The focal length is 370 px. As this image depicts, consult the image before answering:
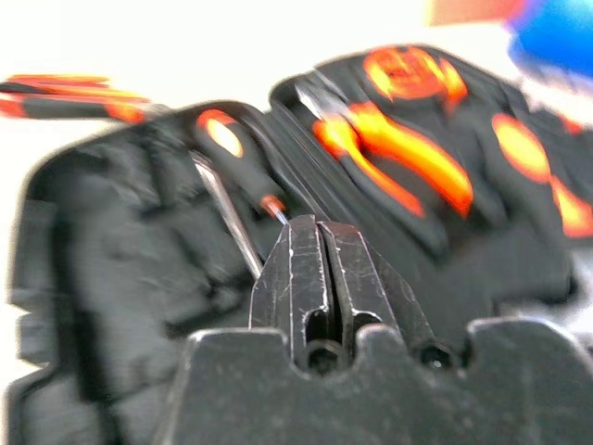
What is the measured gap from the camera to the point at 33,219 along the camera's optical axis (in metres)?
0.179

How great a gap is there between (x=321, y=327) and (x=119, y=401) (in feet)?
0.362

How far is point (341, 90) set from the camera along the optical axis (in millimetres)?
235

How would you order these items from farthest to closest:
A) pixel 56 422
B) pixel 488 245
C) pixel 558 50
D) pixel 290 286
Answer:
pixel 558 50 → pixel 488 245 → pixel 56 422 → pixel 290 286

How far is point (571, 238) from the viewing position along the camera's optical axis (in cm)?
15.3

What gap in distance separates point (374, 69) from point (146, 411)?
22.9cm

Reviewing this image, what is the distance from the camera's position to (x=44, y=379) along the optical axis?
127 millimetres

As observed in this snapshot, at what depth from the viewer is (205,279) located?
6.15 inches

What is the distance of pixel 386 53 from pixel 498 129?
101mm

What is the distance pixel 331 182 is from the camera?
0.180 metres

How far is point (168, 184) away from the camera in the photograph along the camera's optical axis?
201 mm

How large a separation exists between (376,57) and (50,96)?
23.1cm

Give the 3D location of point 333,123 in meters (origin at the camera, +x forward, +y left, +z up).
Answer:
(0.207, -0.023, 0.055)

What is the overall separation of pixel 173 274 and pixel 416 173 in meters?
0.128

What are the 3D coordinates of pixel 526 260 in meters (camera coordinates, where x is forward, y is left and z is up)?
(0.138, -0.089, -0.015)

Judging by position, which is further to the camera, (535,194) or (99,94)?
(99,94)

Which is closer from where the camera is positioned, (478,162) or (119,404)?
(119,404)

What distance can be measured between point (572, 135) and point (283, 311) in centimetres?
20.7

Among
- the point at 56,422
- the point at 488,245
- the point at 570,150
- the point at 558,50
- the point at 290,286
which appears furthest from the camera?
the point at 558,50

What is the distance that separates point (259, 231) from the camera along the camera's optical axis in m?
0.170

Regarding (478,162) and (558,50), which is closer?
(478,162)

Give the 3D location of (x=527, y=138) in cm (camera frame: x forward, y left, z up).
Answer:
(18.3, -11.9, 4.2)

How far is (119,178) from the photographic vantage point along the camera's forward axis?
204 millimetres
